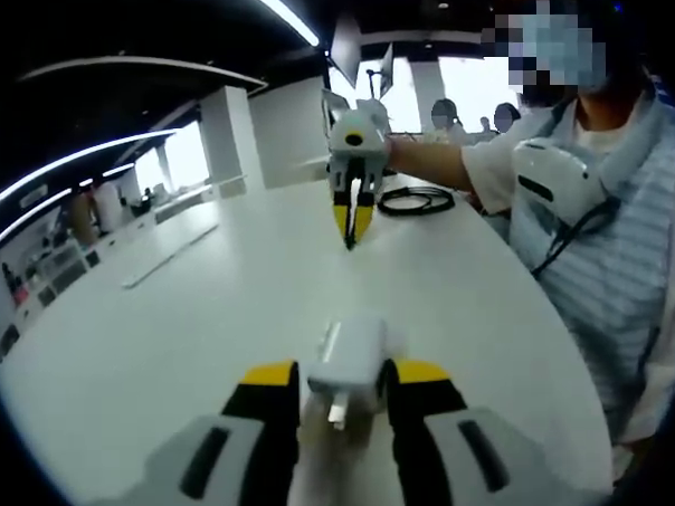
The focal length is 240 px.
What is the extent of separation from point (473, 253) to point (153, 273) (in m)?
0.526

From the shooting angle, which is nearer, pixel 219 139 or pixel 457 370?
pixel 457 370

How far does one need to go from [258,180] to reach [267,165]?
2.260 feet

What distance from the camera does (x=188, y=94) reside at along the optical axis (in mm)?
3166

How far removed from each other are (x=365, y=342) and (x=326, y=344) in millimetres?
19

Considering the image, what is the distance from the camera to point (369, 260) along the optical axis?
0.263 metres

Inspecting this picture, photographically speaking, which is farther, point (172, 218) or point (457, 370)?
point (172, 218)

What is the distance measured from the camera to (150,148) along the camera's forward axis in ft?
14.235

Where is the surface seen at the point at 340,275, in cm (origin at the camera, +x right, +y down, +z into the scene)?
(0.3, 2.3, 24.7)

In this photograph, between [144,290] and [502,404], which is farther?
[144,290]

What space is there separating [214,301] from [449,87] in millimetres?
5297

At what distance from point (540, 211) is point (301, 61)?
202.15 inches

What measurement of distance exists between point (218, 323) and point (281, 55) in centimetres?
474.4

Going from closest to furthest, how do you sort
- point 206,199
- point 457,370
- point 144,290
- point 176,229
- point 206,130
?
point 457,370 < point 144,290 < point 176,229 < point 206,199 < point 206,130

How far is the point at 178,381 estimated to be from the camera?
0.134 metres

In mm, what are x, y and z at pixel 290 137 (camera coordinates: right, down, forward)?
(-1051, -2534, 4697)

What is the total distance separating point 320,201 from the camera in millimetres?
571

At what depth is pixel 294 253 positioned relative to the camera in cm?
31.8

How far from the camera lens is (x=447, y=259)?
23.5 cm

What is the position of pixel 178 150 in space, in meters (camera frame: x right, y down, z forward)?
(-4.240, -2.726, 4.780)

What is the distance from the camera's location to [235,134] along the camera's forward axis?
148.34 inches

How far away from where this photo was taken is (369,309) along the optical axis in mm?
189

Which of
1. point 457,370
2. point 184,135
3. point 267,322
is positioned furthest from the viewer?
point 184,135
